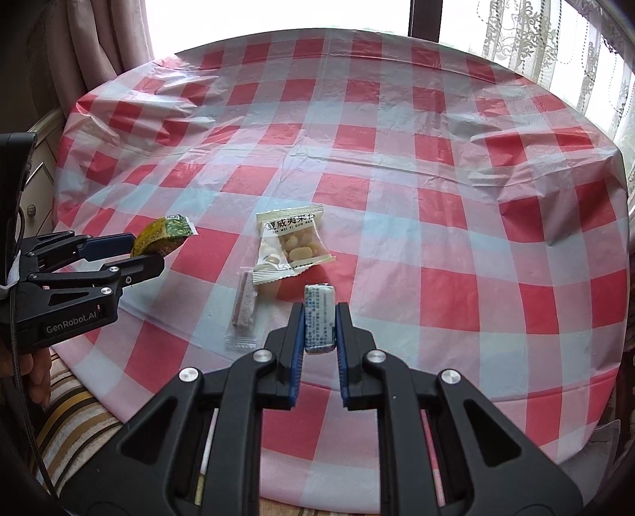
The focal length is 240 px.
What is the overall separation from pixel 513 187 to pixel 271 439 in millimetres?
357

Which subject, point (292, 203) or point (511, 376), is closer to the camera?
point (511, 376)

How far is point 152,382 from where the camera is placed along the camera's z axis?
5.37 inches

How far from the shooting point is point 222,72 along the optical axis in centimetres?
39.3

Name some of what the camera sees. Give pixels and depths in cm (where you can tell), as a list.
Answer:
- white nut packet [287,246]: 19.7 cm
- small white-and-blue wrapped candy [319,320]: 11.1 cm
- thin clear sachet [243,311]

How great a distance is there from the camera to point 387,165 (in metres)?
0.286

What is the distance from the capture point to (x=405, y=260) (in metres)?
0.205

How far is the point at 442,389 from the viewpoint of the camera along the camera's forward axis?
61 millimetres

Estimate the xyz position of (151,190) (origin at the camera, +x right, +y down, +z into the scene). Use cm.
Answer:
(-24.1, -7.9, 27.9)

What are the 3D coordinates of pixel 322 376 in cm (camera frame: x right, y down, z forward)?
(0.1, 8.8, 14.9)

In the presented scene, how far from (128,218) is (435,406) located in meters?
0.359

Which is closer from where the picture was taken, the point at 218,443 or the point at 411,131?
the point at 218,443

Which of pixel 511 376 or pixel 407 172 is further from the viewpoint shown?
pixel 407 172

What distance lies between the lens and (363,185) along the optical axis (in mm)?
266

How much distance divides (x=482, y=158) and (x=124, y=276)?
1.329 feet

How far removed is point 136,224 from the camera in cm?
24.1

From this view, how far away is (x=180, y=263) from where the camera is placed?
20.6cm

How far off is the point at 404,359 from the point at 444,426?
107 millimetres
